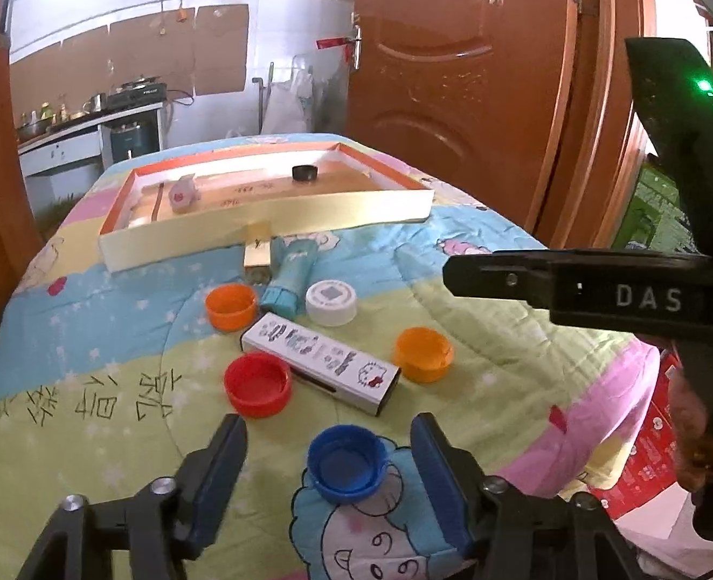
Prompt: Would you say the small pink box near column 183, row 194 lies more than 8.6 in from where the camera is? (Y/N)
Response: Y

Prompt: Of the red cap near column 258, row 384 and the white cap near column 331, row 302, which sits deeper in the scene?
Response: The white cap

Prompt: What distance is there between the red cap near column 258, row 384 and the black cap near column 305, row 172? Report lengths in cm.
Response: 28.6 cm

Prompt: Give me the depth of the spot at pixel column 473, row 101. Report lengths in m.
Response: 0.653 m

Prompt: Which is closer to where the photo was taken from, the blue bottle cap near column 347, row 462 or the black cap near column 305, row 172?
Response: The blue bottle cap

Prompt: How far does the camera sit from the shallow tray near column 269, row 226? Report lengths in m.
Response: 0.247 m

